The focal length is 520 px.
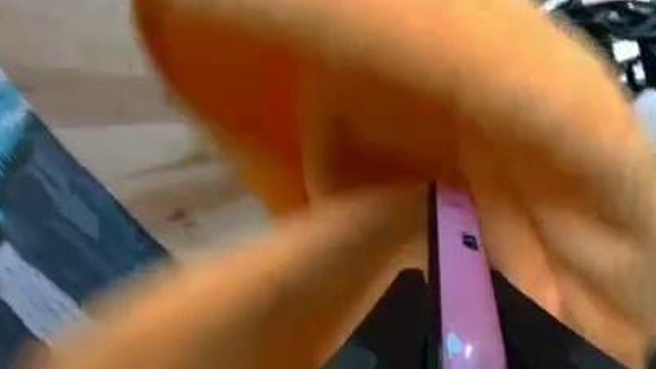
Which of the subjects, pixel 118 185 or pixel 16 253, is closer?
pixel 16 253

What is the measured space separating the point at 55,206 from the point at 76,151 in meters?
0.075

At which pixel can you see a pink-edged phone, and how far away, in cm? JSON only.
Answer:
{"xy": [451, 332], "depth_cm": 7.2}

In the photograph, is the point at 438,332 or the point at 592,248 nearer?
the point at 438,332

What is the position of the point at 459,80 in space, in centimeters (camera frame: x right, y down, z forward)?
(2.7, -2.1, 10.3)

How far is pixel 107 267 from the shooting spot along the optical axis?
0.333m

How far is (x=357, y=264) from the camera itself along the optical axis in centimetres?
11.9

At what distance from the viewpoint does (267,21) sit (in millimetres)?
114

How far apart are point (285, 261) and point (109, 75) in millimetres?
391

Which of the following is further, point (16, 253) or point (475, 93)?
point (16, 253)

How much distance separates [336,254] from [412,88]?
4.1 centimetres

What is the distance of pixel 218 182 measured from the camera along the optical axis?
56.0 centimetres

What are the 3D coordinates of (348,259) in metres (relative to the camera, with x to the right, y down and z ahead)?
(0.005, 0.017, 0.120)

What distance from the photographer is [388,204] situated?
0.401 ft

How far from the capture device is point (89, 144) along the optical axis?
0.399 meters

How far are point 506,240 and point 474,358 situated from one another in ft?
0.166

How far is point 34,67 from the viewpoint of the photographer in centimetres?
38.2

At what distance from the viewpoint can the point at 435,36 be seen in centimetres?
10.3
